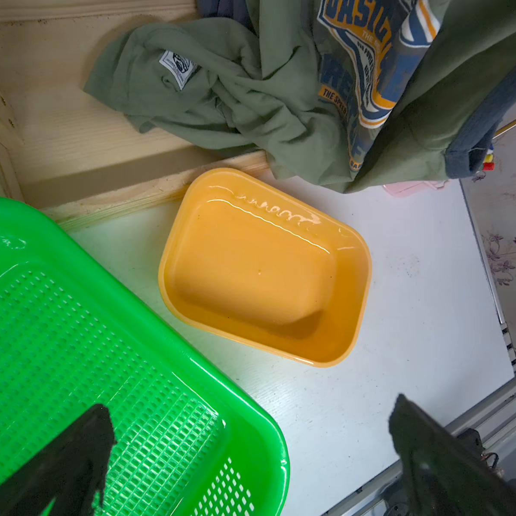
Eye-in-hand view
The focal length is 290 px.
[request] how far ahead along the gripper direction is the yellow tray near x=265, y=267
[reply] about 27.5 centimetres
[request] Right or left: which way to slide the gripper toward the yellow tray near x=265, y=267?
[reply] right
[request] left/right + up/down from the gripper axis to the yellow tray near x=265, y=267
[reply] 1.6 centimetres to the right and 10.0 centimetres down
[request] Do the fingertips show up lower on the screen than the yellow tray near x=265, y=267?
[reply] yes
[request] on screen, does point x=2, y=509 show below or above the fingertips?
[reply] below
